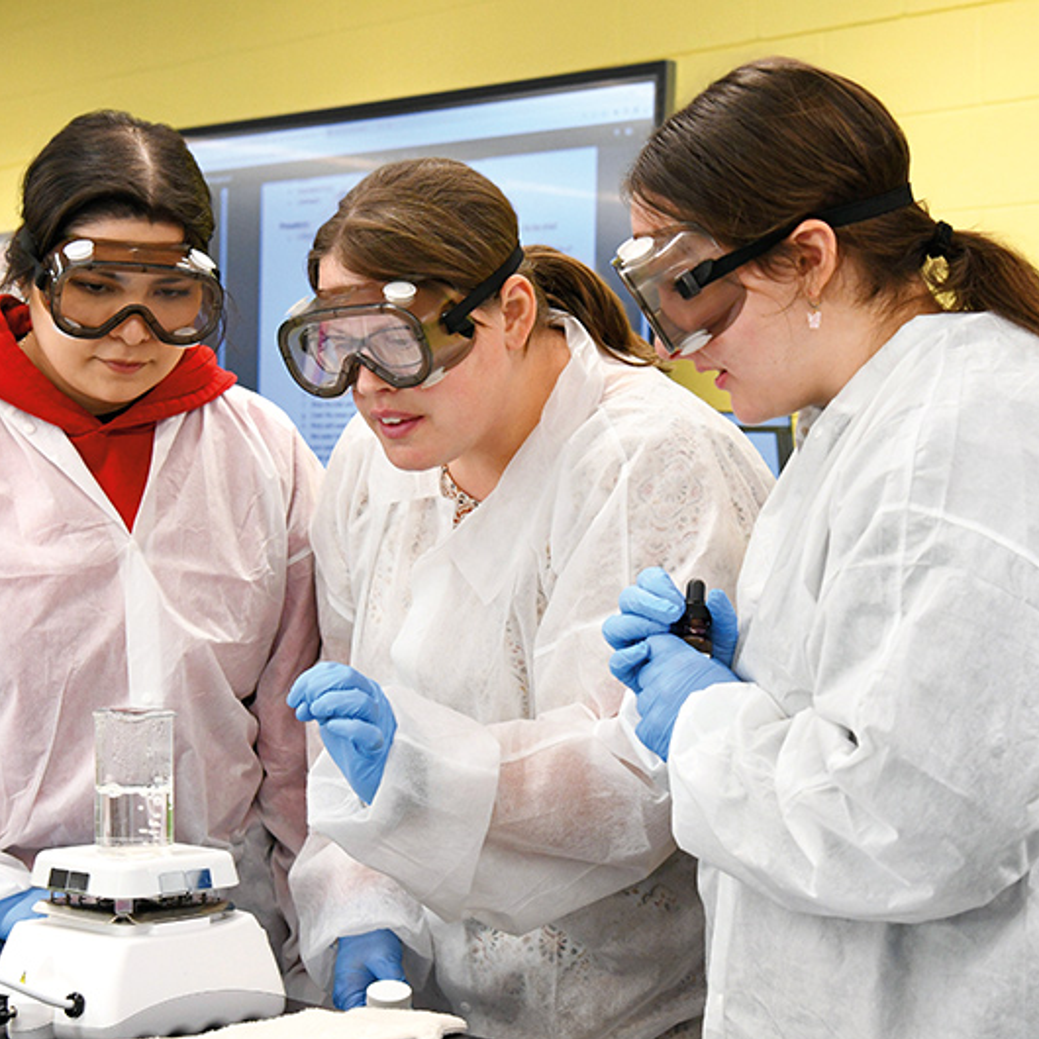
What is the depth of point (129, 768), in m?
1.504
